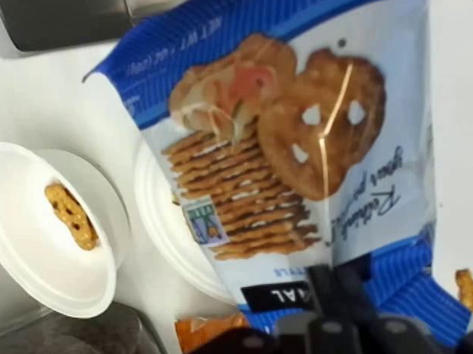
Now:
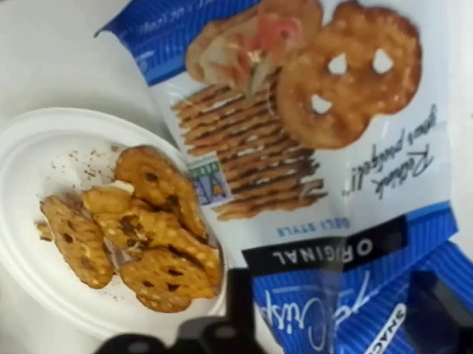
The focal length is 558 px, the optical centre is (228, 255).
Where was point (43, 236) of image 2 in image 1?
[174, 201]
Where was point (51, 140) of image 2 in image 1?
hidden
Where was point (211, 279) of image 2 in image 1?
hidden
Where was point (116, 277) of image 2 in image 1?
hidden
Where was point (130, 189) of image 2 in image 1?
hidden
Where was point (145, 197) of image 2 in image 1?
hidden
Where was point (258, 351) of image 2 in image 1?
on the gripper
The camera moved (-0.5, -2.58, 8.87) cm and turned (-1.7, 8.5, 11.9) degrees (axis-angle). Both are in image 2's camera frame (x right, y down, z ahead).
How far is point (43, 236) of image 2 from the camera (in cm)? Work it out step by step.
Match in image 1: (174, 201)
Lens distortion: small
Corrected for the turn = (174, 201) rotated by (1.7, -8.5, -11.9) degrees = (77, 204)
Shift in x = 77 − 43 = 34 px
Pixels from centre = 77 − 228 = -151 px
Depth = (focal length × move right − pixels from centre × move ahead) / shift = (558 × (-0.5) − (-151) × 8.87) / 34 = (-279 − (-1339.37)) / 34 = 1060.37 / 34 = 31.2 cm
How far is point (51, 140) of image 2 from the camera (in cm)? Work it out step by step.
Match in image 1: hidden, so can't triangulate
Depth ≈ 26.5 cm
